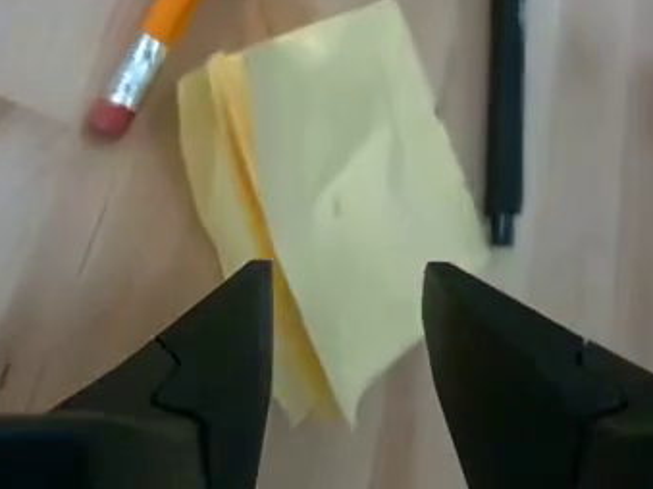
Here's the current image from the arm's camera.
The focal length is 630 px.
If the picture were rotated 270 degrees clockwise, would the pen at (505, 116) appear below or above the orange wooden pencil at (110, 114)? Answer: above
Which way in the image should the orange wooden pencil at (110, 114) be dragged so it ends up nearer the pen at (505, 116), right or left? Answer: right
